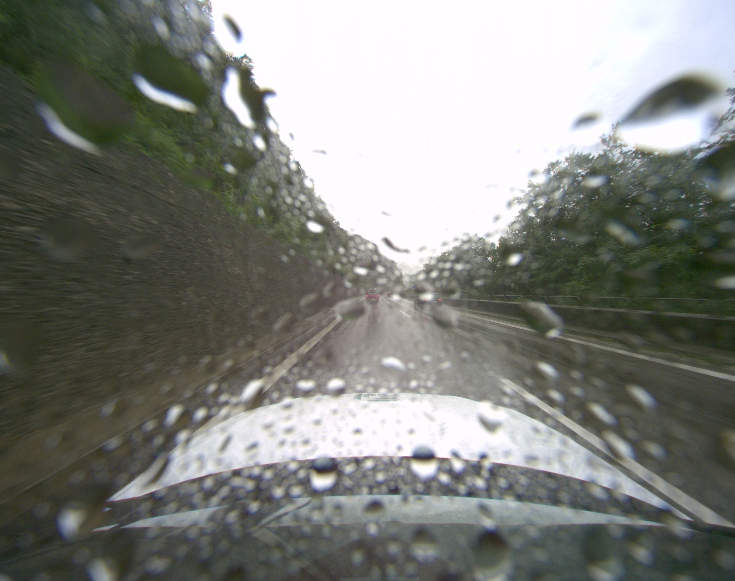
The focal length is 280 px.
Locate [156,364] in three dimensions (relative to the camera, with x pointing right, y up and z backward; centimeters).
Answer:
(-325, -111, -413)

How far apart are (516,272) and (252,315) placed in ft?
129

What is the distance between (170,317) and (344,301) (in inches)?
980

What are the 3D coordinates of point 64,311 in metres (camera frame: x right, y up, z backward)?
(-3.62, -0.26, -3.24)

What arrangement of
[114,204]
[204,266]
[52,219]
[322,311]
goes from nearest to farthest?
1. [52,219]
2. [114,204]
3. [204,266]
4. [322,311]

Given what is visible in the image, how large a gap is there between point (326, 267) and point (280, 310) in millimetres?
16399

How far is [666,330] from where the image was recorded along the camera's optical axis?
7292mm

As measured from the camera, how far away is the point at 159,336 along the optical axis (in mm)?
4468

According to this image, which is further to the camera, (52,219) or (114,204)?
(114,204)

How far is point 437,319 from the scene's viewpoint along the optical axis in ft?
70.2

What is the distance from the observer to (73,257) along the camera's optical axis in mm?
3436

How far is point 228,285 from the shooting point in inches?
280

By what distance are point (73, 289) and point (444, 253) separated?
76.9m

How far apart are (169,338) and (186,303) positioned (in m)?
0.84

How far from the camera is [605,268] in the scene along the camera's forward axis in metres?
16.1

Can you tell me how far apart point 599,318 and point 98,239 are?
13029 mm

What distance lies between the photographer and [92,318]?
3.47m

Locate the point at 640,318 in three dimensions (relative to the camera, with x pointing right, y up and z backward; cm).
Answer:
(779, -84, -799)

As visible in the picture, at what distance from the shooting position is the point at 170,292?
4952 mm

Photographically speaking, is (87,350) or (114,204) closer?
(87,350)

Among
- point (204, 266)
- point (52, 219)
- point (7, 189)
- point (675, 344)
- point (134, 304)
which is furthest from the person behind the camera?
point (675, 344)

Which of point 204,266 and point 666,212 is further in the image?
point 666,212

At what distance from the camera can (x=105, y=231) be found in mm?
4049
